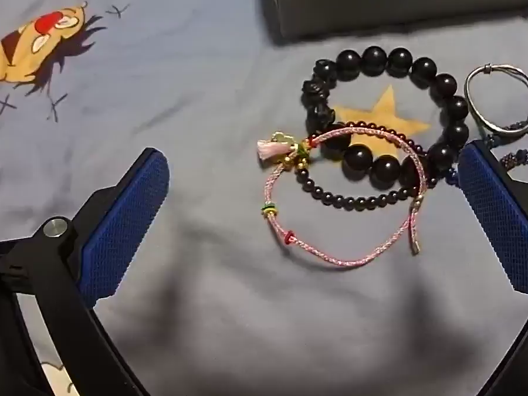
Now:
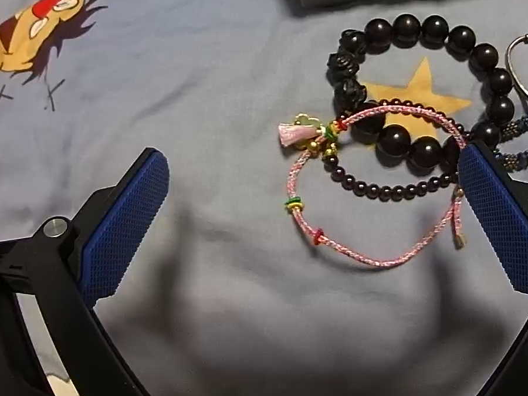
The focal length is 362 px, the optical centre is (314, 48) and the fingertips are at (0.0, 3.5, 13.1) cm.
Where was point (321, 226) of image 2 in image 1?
[292, 229]
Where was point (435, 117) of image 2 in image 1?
[395, 138]
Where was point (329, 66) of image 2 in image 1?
[303, 91]
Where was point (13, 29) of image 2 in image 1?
[16, 43]
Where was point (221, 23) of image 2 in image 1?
[211, 50]
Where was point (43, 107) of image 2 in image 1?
[46, 118]
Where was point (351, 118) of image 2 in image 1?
[321, 137]
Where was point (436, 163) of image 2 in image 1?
[395, 179]
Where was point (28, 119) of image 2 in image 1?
[31, 129]
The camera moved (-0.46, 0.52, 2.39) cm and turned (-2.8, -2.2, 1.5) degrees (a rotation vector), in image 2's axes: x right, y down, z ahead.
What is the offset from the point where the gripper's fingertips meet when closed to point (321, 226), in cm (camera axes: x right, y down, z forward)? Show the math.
In image 1: (292, 229)
Lens distortion: too large to triangulate
Depth ≈ 13.6 cm
Right of the camera ≈ 0.3 cm
Down from the camera ≈ 7.3 cm
Offset = (right, down, depth) - fingertips = (0.3, 7.3, 13.6) - (0.0, 3.5, 13.1) = (0.3, 3.8, 0.5) cm
Between the fingers? no
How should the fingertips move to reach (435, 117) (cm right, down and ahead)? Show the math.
In image 1: (395, 138)
Lens distortion: too large to triangulate
Depth ≈ 14.4 cm
Right of the camera ≈ 5.1 cm
Down from the camera ≈ 2.9 cm
Offset = (right, down, depth) - fingertips = (5.1, 2.9, 14.4) - (0.0, 3.5, 13.1) = (5.1, -0.6, 1.3) cm
Between the fingers? no
